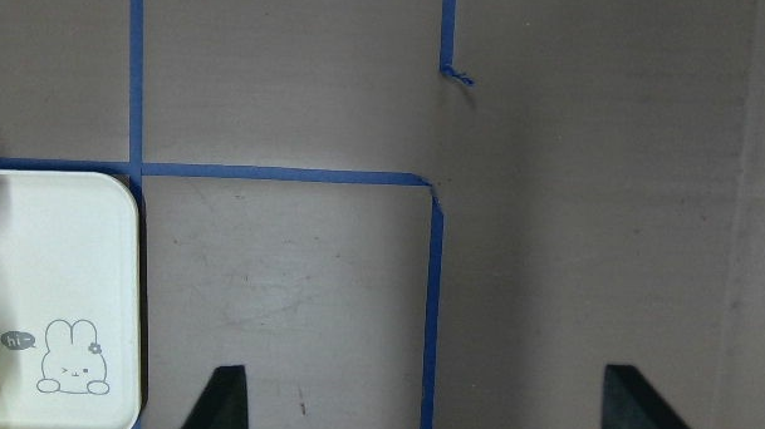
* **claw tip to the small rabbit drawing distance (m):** 0.43
